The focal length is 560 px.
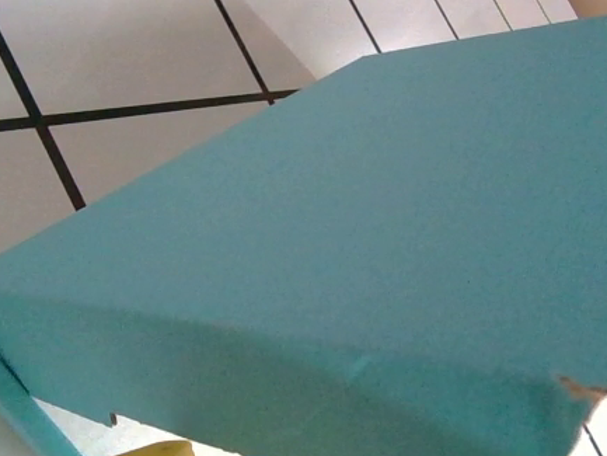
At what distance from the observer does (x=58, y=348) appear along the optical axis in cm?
11.2

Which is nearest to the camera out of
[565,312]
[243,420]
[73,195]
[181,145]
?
[565,312]

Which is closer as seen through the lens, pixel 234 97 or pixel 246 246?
pixel 246 246

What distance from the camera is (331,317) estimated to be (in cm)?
7.1

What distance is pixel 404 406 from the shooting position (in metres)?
0.060

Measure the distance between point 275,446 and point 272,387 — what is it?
13 millimetres

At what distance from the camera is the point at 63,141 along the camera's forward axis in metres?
0.183

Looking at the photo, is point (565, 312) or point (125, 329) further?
point (125, 329)

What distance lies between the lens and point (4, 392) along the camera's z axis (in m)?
0.131

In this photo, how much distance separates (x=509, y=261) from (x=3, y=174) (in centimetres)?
15.1

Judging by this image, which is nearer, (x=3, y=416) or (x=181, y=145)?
(x=3, y=416)

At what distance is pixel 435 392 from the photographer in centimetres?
5.9

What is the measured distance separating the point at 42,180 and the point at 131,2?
3.61 inches

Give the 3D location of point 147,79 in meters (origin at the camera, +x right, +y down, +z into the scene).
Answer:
(-0.058, -0.055, 0.214)

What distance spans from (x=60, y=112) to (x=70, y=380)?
0.103 metres

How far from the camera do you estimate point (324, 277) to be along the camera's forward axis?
82 millimetres

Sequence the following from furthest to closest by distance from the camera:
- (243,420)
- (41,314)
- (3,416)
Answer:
1. (3,416)
2. (41,314)
3. (243,420)

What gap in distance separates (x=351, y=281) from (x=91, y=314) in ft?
0.156

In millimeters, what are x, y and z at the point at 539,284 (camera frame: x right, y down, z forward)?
(29, 7, 66)

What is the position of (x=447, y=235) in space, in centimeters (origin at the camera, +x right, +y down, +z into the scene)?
(2.2, 0.1, 8.3)

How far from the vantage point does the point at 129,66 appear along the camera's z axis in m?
0.212

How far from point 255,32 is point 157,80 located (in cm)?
6.6

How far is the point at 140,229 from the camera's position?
0.416 feet
